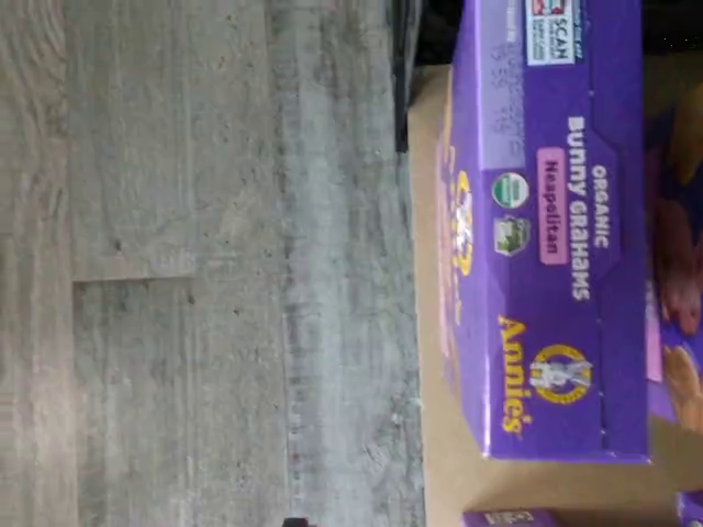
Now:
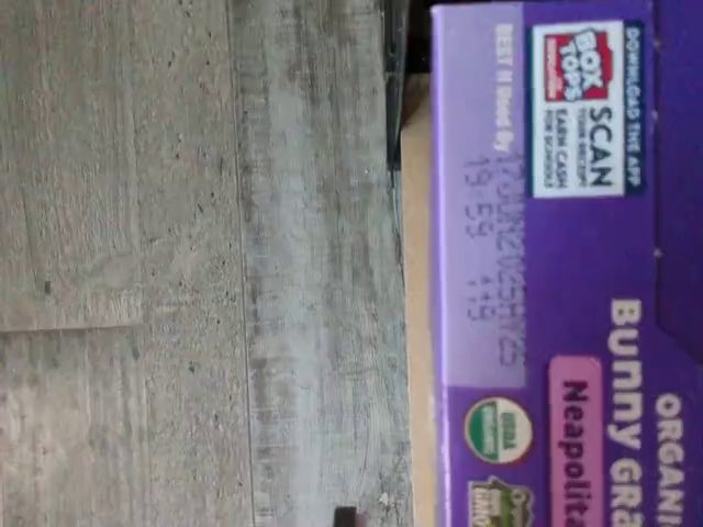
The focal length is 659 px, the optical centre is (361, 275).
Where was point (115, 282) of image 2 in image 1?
[174, 241]
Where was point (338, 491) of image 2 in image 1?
[358, 412]
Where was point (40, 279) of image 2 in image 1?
[112, 238]
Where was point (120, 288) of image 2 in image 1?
[178, 245]
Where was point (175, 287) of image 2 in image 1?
[223, 245]
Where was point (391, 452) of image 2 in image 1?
[400, 380]
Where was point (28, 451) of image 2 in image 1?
[98, 382]
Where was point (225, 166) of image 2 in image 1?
[264, 148]
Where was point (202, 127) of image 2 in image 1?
[246, 117]
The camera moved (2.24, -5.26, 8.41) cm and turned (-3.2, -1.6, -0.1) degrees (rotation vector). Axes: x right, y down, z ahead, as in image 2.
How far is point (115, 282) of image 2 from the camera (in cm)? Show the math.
In image 1: (174, 241)
Lens distortion: small
With the camera's turn undone = (174, 241) rotated by (3.2, 1.6, 0.1) degrees = (193, 204)
Shift in x = 193 - 115 = 78 px
Pixels from centre = 193 - 361 = -168 px
Depth = (focal length × move right - pixels from centre × move ahead) / shift = (659 × 2.24 - (-168) × 8.41) / 78 = (1476.16 - (-1412.88)) / 78 = 2889.04 / 78 = 37.0 cm
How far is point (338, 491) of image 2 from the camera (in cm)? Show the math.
In image 1: (358, 412)
Lens distortion: small
With the camera's turn undone = (358, 412) rotated by (3.2, 1.6, 0.1) degrees = (376, 374)
Shift in y = 374 - 491 = -117 px
Pixels from centre = 374 - 275 = 99 px
Depth = (focal length × move down - pixels from centre × move ahead) / shift = (659 × (-5.26) - 99 × 8.41) / (-117) = (-3466.34 - 832.59) / (-117) = -4298.93 / (-117) = 36.7 cm
